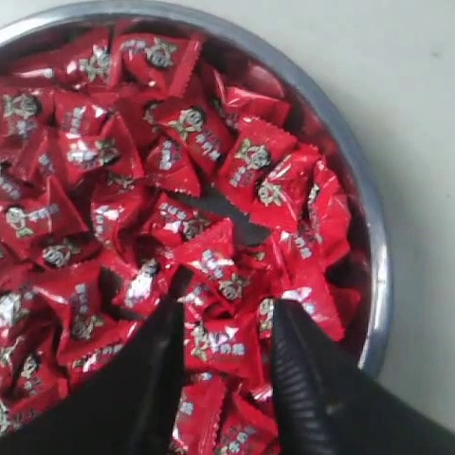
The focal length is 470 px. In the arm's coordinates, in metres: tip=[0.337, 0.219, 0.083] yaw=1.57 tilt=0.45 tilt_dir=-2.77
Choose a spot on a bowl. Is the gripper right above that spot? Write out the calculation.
Bowl: at (315, 120)
Going straight down, the gripper lands at: (257, 294)
Offset right in the picture ≈ 0.023 m
Offset up in the picture ≈ 0.073 m
Picture right, in the arm's axes = (cos(yaw), sin(yaw)) = (cos(1.57), sin(1.57)) = (0.001, 1.000)
Picture up, in the arm's axes = (-sin(yaw), cos(yaw)) = (-1.000, 0.001)
Move = offset right × picture right + offset up × picture up = 0.023 × (0.001, 1.000) + 0.073 × (-1.000, 0.001) = (-0.073, 0.023) m
Goal = tip + move = (0.337, 0.219) + (-0.073, 0.023) = (0.264, 0.242) m
Distance to move = √((-0.073)² + 0.023²) = 0.077 m
Lined up (within 0.02 m)? 0.077 ≥ 0.02, so no
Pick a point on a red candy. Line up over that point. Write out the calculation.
Red candy: at (263, 144)
Going straight down, the gripper lands at: (257, 294)
Offset right in the picture ≈ 0.001 m
Offset up in the picture ≈ 0.065 m
Picture right, in the arm's axes = (cos(yaw), sin(yaw)) = (cos(1.57), sin(1.57)) = (0.001, 1.000)
Picture up, in the arm's axes = (-sin(yaw), cos(yaw)) = (-1.000, 0.001)
Move = offset right × picture right + offset up × picture up = 0.001 × (0.001, 1.000) + 0.065 × (-1.000, 0.001) = (-0.065, 0.001) m
Goal = tip + move = (0.337, 0.219) + (-0.065, 0.001) = (0.272, 0.220) m
Distance to move = √((-0.065)² + 0.001²) = 0.065 m
Already lined up (within 0.02 m)? 0.065 ≥ 0.02, so no
